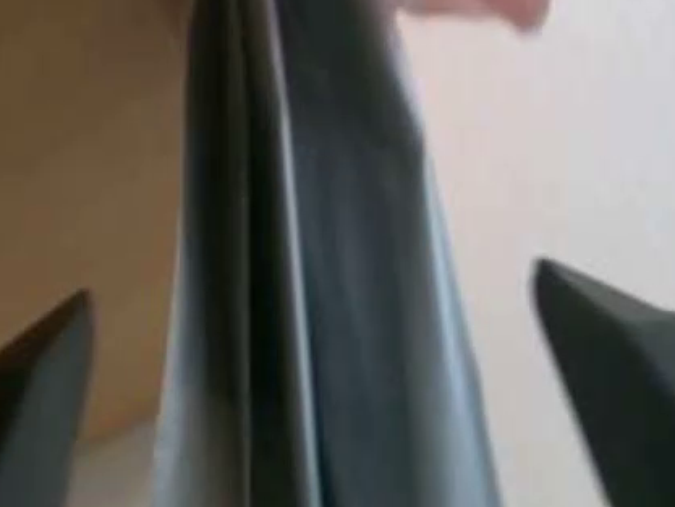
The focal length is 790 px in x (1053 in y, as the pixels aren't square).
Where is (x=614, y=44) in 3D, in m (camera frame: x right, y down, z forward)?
(0.121, -0.069, 0.360)

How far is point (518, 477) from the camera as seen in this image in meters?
0.336

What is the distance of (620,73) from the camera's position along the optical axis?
35.8 centimetres

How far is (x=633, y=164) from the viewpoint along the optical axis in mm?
351

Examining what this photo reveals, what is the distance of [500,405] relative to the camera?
0.341 meters

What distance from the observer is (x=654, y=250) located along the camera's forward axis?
344 millimetres

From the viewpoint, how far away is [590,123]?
0.356 m

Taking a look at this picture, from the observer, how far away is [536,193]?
0.354m

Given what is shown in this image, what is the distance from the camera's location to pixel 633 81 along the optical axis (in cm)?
35.7

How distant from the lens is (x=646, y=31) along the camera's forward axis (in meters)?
0.360
